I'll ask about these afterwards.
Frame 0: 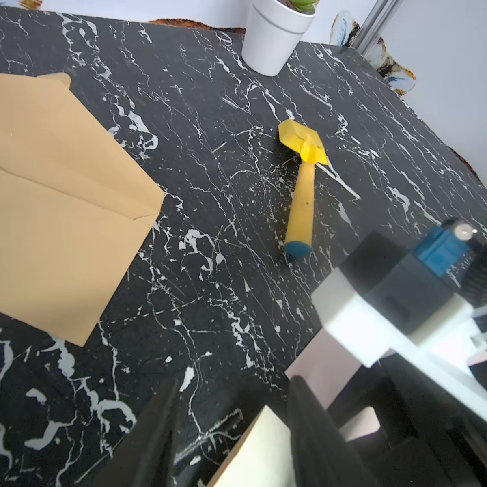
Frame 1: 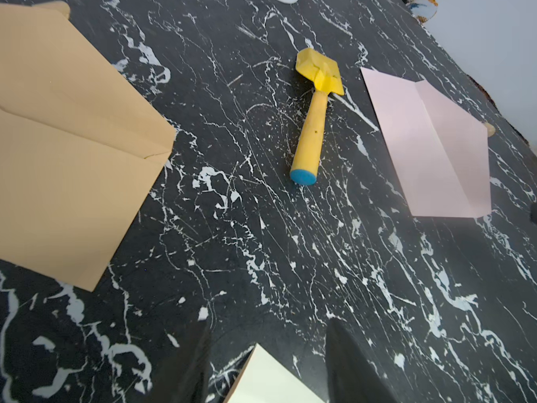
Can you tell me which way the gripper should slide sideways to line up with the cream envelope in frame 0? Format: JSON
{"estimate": "left"}
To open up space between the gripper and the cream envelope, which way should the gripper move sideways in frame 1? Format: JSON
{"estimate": "left"}
